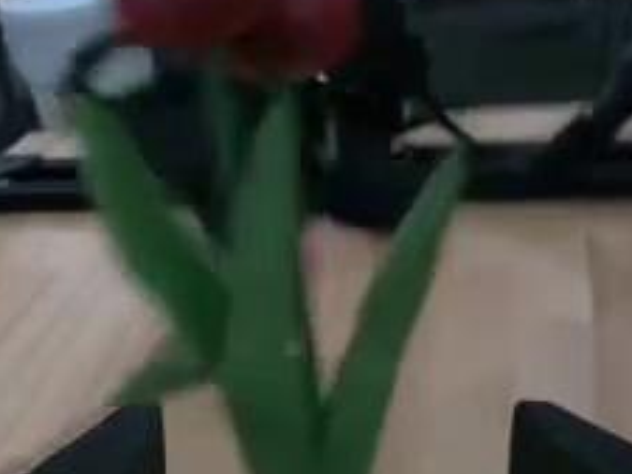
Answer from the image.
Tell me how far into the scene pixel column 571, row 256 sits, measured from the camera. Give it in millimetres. about 638 millimetres
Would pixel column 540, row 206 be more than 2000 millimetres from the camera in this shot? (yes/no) no
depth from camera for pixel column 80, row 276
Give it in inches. about 27.7 inches
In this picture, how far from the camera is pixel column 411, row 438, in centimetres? about 49.6 centimetres
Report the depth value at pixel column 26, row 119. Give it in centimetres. about 346.2 centimetres
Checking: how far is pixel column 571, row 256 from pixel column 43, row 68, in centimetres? about 235.9 centimetres
